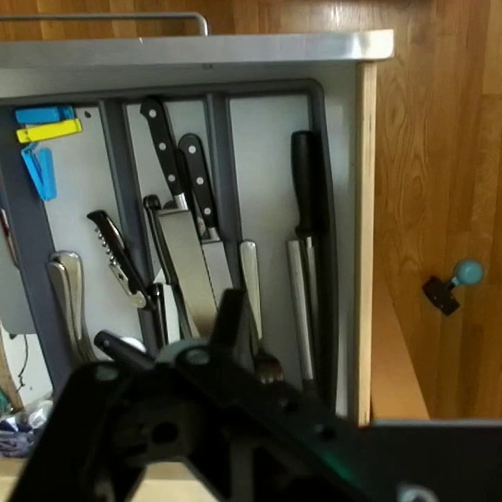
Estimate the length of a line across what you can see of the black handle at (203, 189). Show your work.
True span ≈ 10.3 cm
Opposite edges: (186, 134), (215, 228)
Apparent span = √((215 - 186)² + (228 - 134)²) = 98 px
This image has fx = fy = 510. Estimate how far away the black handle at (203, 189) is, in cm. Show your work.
Depth = focal length · true span / apparent span = 510 · 10.3 / 98 = 53.6 cm
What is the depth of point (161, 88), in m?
0.51
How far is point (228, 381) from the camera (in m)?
0.11
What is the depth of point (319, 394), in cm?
58.8
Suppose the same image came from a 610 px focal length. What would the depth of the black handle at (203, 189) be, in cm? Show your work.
Depth = focal length · true span / apparent span = 610 · 10.3 / 98 = 64.1 cm
